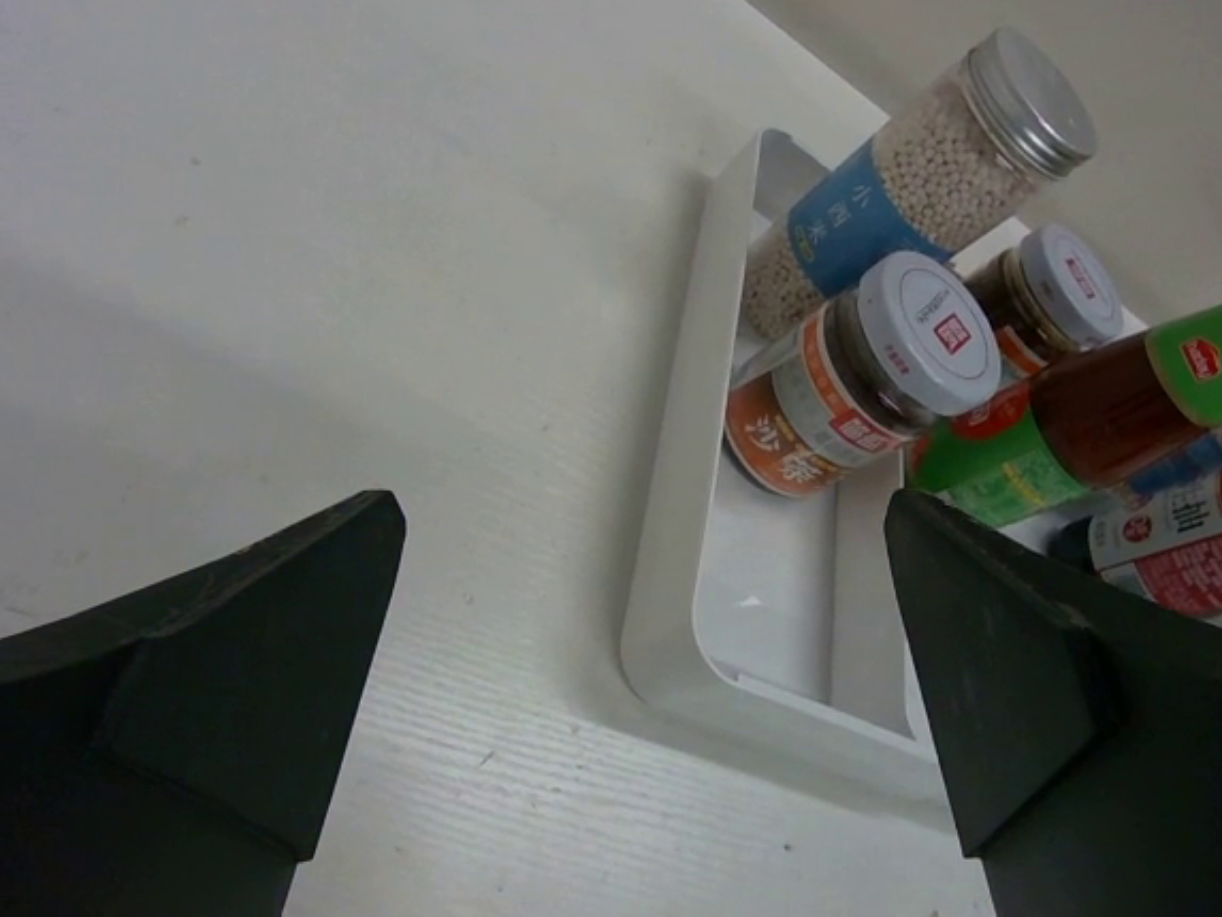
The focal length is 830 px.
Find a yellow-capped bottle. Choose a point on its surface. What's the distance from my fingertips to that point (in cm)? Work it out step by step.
Where the fingertips would meet: at (640, 509), depth ≈ 14.9 cm
Yellow-capped bottle: at (1112, 410), depth ≈ 30.1 cm
Forward = object depth − fingertip depth = 30.1 − 14.9 = 15.2 cm
Right of the fingertips ≈ 16.7 cm
Down from the fingertips ≈ -1.9 cm
Total distance = √(forward² + right² + down²) = √(15.2² + 16.7² + (-1.9)²) = 22.7 cm
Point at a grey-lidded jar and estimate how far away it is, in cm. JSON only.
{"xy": [997, 129], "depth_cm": 28.4}
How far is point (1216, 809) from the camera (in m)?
0.060
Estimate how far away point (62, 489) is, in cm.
20.3
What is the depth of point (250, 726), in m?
0.100
